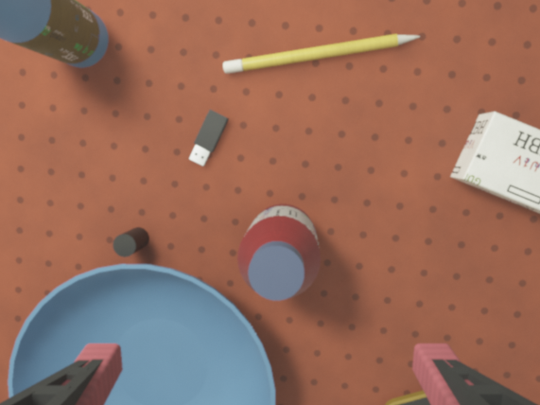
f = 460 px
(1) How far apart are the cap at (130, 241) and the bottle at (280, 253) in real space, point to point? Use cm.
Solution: 13.4
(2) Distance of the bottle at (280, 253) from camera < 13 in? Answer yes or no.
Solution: yes
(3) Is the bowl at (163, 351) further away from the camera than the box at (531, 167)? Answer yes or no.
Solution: yes
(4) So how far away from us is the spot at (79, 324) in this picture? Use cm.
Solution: 35.0
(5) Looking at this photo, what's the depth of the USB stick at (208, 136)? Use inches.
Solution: 13.3
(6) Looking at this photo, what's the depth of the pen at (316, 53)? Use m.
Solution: 0.325
